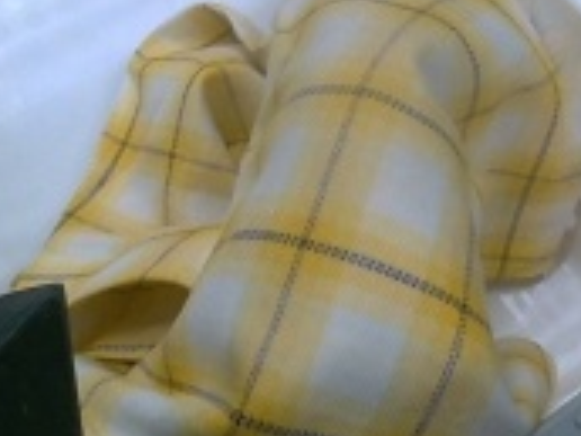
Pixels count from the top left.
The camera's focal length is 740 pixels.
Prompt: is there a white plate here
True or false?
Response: false

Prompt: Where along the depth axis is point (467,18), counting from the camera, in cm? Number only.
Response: 15.7

